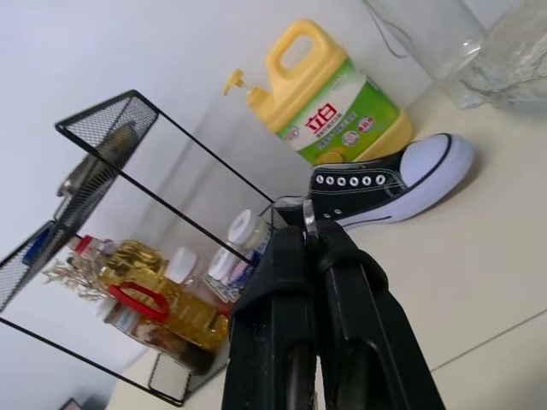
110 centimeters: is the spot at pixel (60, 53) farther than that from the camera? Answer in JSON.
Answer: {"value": false}
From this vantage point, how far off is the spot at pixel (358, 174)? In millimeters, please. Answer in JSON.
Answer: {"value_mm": 394}
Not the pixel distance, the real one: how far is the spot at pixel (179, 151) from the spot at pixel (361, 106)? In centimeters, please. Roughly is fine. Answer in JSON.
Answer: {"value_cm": 32}
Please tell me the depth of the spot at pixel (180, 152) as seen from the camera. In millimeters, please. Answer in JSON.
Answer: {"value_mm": 596}
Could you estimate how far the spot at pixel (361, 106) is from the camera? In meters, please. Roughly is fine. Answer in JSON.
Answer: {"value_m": 0.43}
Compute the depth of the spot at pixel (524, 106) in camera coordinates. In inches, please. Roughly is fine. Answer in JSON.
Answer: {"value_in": 13}
